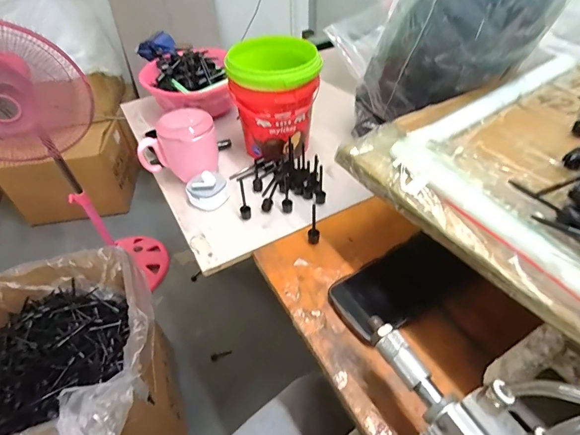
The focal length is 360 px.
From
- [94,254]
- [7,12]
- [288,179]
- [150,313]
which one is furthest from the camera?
[7,12]

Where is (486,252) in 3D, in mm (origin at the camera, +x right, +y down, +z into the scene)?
(149, 26, 272)

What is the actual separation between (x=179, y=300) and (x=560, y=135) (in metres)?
1.16

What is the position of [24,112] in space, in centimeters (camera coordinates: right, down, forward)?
(-57.4, -22.6, 77.3)

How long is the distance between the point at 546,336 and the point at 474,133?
0.20 metres

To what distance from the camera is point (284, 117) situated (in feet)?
1.70

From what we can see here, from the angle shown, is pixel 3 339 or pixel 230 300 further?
pixel 230 300

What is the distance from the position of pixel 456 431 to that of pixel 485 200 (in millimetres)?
176

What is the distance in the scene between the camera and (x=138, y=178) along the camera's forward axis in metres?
1.56

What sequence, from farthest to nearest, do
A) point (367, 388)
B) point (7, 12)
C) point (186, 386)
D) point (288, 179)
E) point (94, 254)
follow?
point (7, 12), point (186, 386), point (94, 254), point (288, 179), point (367, 388)

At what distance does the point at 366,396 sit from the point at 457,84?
1.205ft

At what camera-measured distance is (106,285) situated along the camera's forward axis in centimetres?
83.2

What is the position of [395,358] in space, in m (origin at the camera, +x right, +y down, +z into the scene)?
(0.083, 0.111, 0.283)

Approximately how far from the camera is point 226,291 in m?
1.23

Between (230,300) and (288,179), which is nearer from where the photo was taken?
(288,179)

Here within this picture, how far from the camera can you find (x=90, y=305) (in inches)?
32.30

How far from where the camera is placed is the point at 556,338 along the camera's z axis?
30.1 centimetres

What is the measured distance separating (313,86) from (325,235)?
21.8cm

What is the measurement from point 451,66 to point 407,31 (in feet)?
0.22

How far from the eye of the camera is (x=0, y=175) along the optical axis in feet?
4.52

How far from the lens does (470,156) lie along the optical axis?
13.65 inches

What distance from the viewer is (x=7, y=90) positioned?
2.468 feet

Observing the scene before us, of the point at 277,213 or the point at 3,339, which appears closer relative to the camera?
the point at 277,213
